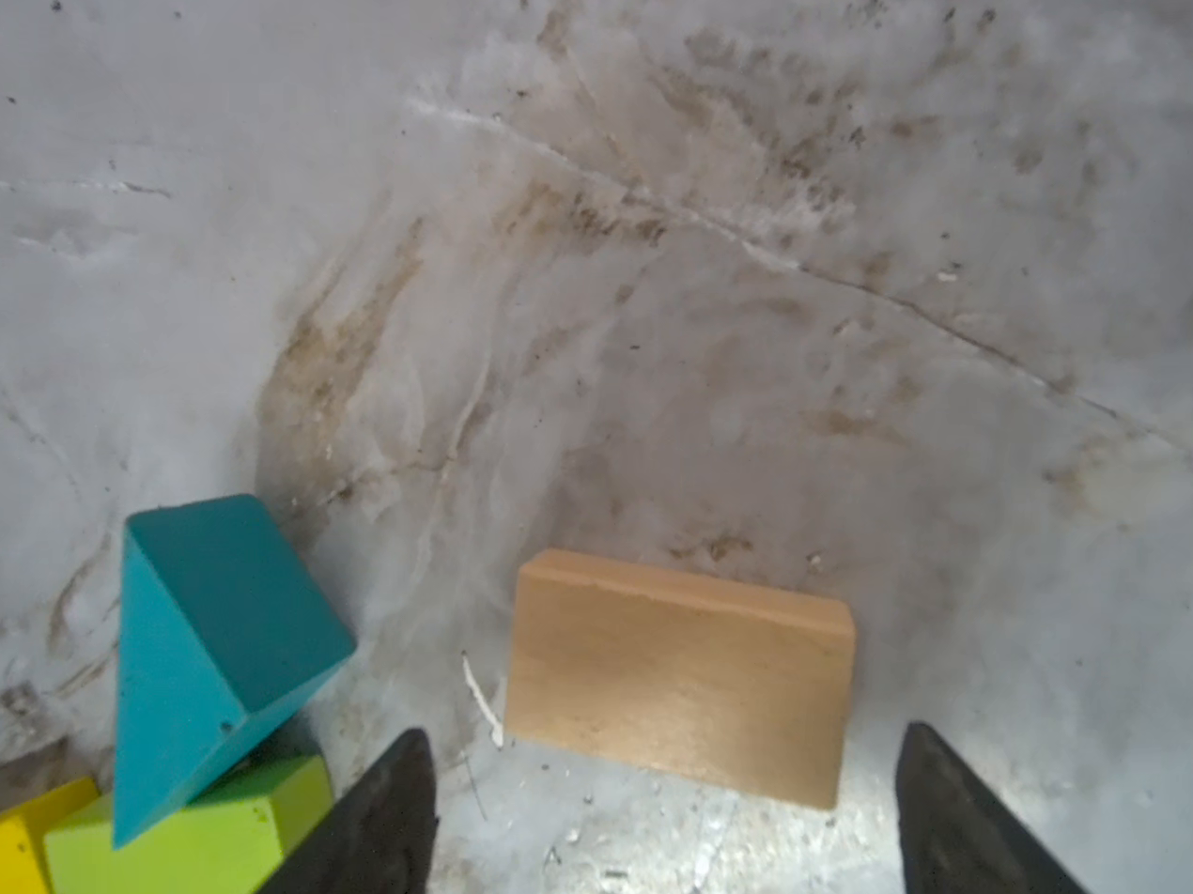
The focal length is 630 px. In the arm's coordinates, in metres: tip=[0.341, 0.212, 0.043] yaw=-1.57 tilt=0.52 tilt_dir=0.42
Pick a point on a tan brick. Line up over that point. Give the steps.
Tan brick: at (681, 681)
Where the gripper would land: (688, 721)
Offset right in the picture ≈ -0.002 m
Offset up in the picture ≈ 0.006 m
Picture right, in the arm's axes = (cos(yaw), sin(yaw)) = (cos(-1.57), sin(-1.57)) = (0.001, -1.000)
Picture up, in the arm's axes = (-sin(yaw), cos(yaw)) = (1.000, 0.001)
Move = offset right × picture right + offset up × picture up = -0.002 × (0.001, -1.000) + 0.006 × (1.000, 0.001) = (0.006, 0.002) m
Goal = tip + move = (0.341, 0.212) + (0.006, 0.002) = (0.347, 0.214) m
Length of the move = √(0.006² + 0.002²) = 0.006 m
Already lined up (within 0.02 m)? 0.006 < 0.02, so yes
